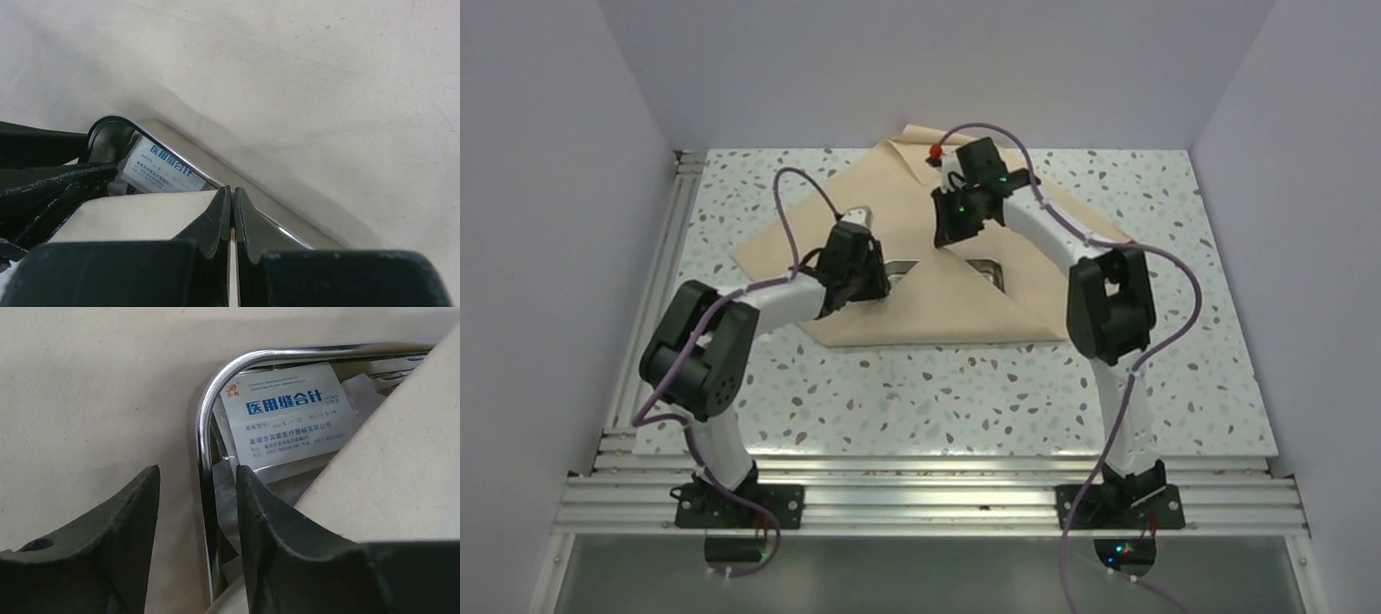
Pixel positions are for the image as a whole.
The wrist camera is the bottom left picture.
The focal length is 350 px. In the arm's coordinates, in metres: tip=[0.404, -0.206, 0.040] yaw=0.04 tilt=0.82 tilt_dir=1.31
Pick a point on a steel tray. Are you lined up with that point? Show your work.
Steel tray: pixel (206, 419)
Where the gripper would land, going straight down: (193, 466)
Error right in the image ≈ 0.006 m
Error up in the image ≈ 0.021 m
Image right, in the arm's axes = (cos(yaw), sin(yaw)) = (cos(0.04), sin(0.04)) = (0.999, 0.040)
Image up, in the arm's axes = (-sin(yaw), cos(yaw)) = (-0.040, 0.999)
Move = error right × image right + error up × image up = 0.006 × (0.999, 0.040) + 0.021 × (-0.040, 0.999) = (0.005, 0.021) m
Target = tip + move = (0.404, -0.206) + (0.005, 0.021) = (0.409, -0.185) m
Length of the move = √(0.005² + 0.021²) = 0.022 m
Lined up (within 0.02 m)? 0.022 ≥ 0.02, so no
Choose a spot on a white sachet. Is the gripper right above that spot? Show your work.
White sachet: pixel (287, 415)
Where the gripper would land, going straight down: (193, 466)
Error right in the image ≈ 0.044 m
Error up in the image ≈ 0.022 m
Image right, in the arm's axes = (cos(yaw), sin(yaw)) = (cos(0.04), sin(0.04)) = (0.999, 0.040)
Image up, in the arm's axes = (-sin(yaw), cos(yaw)) = (-0.040, 0.999)
Move = error right × image right + error up × image up = 0.044 × (0.999, 0.040) + 0.022 × (-0.040, 0.999) = (0.043, 0.024) m
Target = tip + move = (0.404, -0.206) + (0.043, 0.024) = (0.447, -0.182) m
Length of the move = √(0.043² + 0.024²) = 0.049 m
Lined up (within 0.02 m)? 0.049 ≥ 0.02, so no
